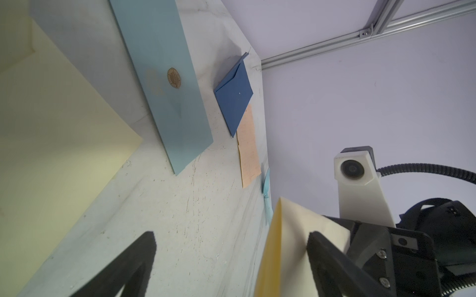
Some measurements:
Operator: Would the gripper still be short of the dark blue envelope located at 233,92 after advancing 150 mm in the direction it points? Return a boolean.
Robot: True
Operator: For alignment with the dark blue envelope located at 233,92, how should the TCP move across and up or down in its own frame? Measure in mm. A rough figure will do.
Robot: Just 0 mm left and 15 mm up.
